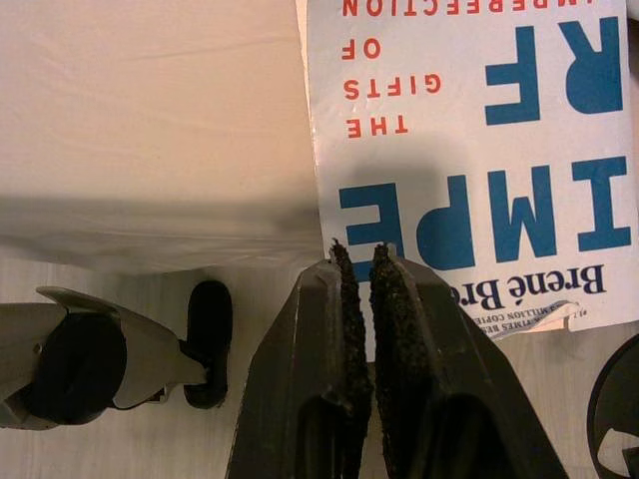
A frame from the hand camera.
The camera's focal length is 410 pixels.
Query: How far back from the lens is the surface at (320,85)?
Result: 157 millimeters
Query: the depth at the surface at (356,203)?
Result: 168 millimeters
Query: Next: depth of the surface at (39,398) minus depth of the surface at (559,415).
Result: -375 millimeters
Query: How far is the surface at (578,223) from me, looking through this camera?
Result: 180 millimeters
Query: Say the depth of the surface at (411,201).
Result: 170 millimeters
